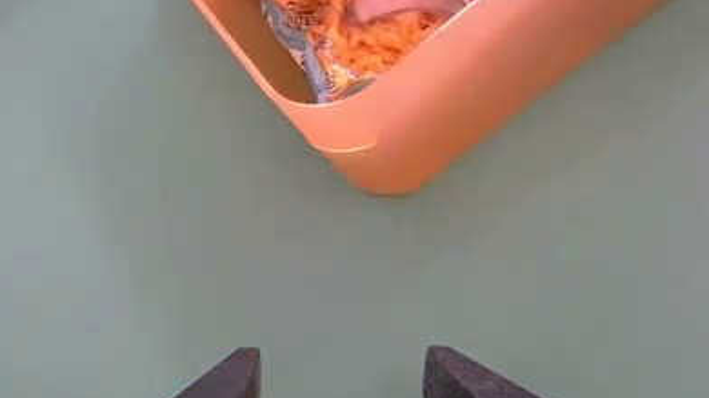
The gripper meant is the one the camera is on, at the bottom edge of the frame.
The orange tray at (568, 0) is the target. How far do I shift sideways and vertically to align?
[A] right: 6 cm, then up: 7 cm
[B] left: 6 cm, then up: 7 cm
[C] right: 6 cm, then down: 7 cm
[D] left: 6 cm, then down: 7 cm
[A]

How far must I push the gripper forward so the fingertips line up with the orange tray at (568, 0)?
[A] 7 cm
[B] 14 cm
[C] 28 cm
[A]

